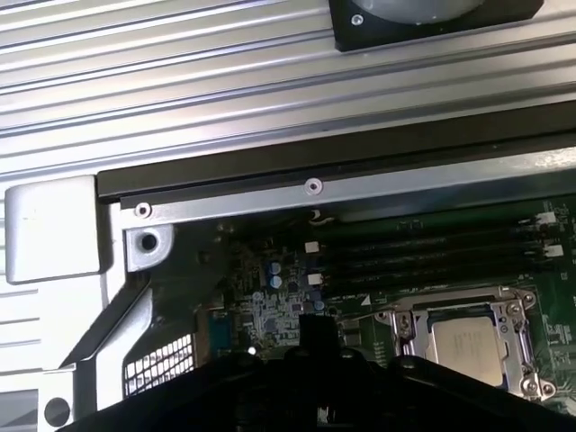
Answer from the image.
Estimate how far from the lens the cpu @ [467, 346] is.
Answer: About 22.1 cm.
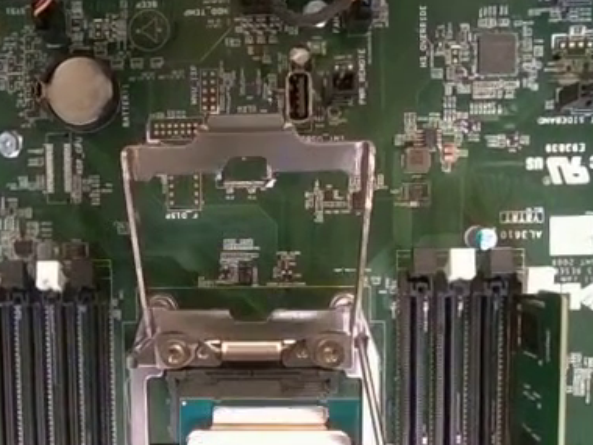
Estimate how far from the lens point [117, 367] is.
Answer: About 18.2 cm.
